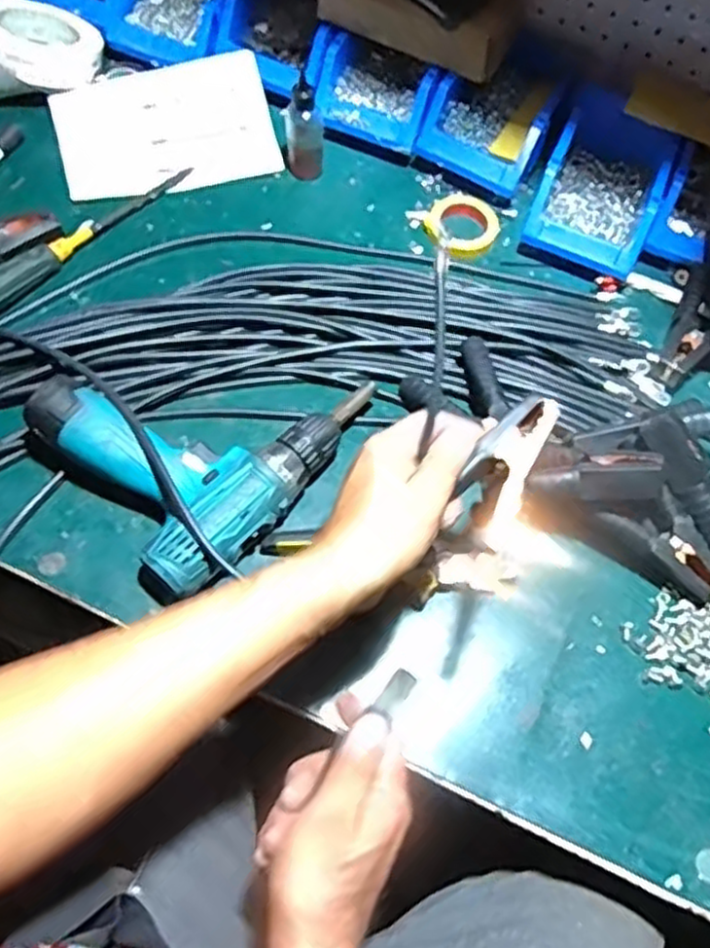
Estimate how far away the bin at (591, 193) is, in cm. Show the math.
Edges: (615, 94), (547, 261)
Real size ≈ 18.5 cm
Size in the image = √((615 − 547)² + (261 − 94)²) = 180 px
Focal length ≈ 750 px
Distance from the camera = focal length × real size ÷ size in the image = 750 × 18.5 ÷ 180 = 77.1 cm
